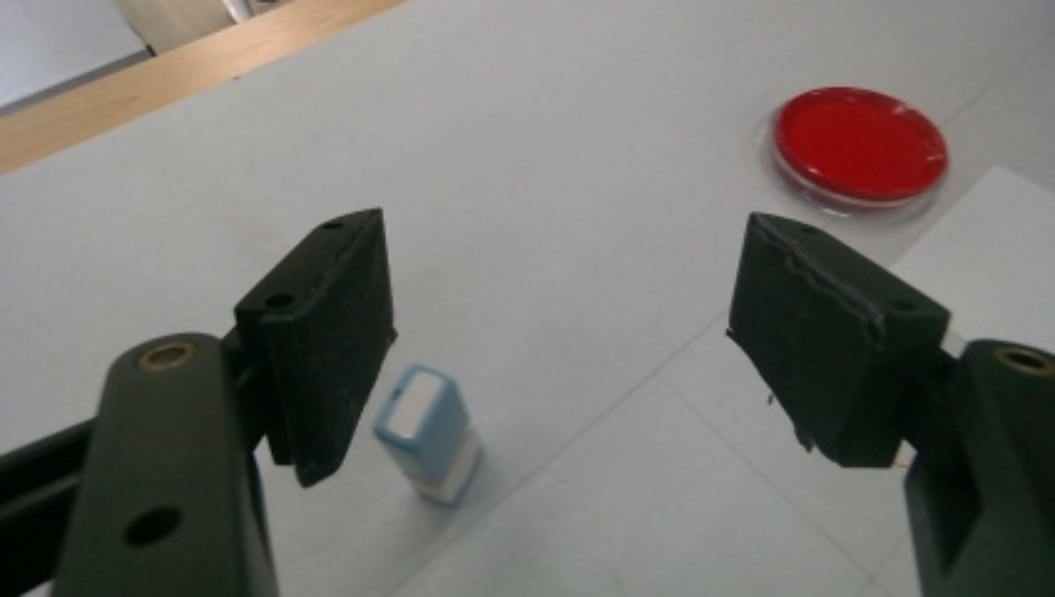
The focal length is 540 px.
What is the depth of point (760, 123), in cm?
28.3
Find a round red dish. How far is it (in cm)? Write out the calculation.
Position in the image: (859, 143)
Opposite edges: (775, 148), (946, 148)
Size in pixels = 946 - 775 = 171 px
Real size ~ 7.7 cm
Depth = focal length * real size / size in pixels = 540 * 7.7 / 171 = 24.3 cm
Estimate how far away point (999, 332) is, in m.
0.21
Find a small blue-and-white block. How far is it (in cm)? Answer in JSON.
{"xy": [426, 434], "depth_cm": 13.5}
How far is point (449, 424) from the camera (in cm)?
14.8
